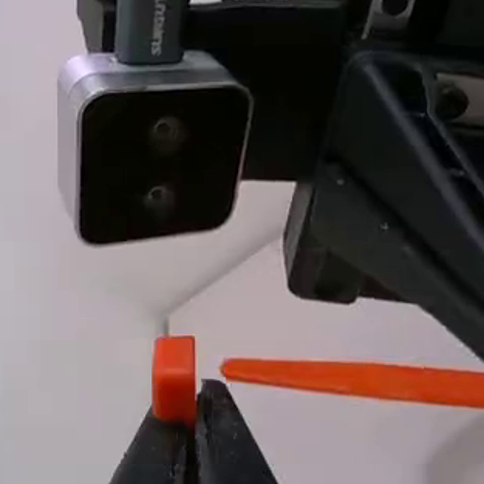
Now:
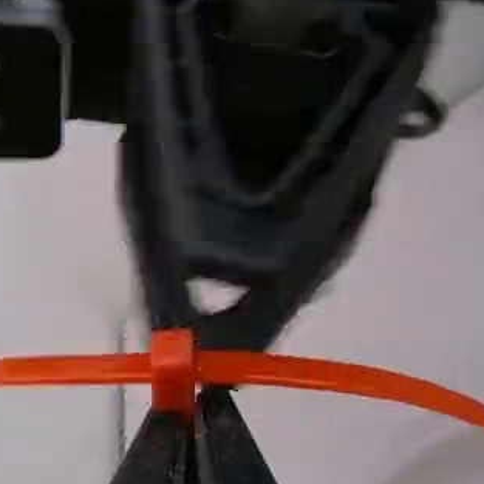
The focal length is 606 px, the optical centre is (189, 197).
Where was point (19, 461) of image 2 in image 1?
[78, 446]
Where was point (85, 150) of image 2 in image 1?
hidden
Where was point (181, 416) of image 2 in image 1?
on the gripper
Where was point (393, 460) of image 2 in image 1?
[435, 433]
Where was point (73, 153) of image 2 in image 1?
hidden
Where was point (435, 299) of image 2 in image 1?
hidden
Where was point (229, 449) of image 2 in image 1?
on the gripper
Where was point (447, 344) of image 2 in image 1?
out of view
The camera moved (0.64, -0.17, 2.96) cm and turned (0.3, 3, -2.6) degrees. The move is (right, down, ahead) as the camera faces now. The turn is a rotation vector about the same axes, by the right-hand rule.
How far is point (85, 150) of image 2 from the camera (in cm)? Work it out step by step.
In image 1: hidden, so can't triangulate
Depth by eye ≈ 89.1 cm
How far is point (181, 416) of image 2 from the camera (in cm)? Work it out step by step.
In image 1: it moves with the camera, so can't triangulate
Depth by eye ≈ 8.1 cm
